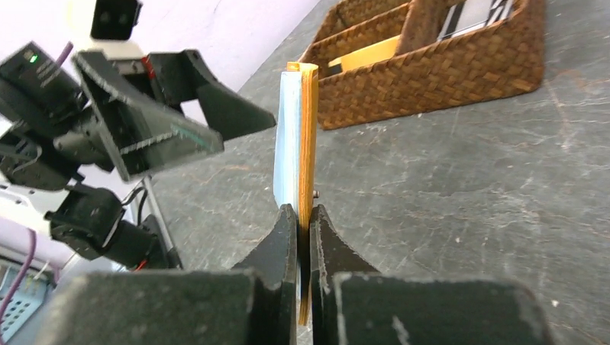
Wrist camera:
Question: which one closer to camera, the spot at (228, 143) or the spot at (447, 182)?
Answer: spot at (447, 182)

Question: which one closer to camera, the spot at (435, 214) or the spot at (150, 12)?
Answer: spot at (435, 214)

Question: which one closer to camera, the spot at (366, 234) or the spot at (27, 20)?
Answer: spot at (366, 234)

Question: Depth to the spot at (590, 23), please. [m] Leave out the unit.
Answer: 0.300

Question: How far apart are the spot at (228, 143) and the spot at (150, 12) in real space, point to point? [m] Leave out the unit.
Answer: 0.350

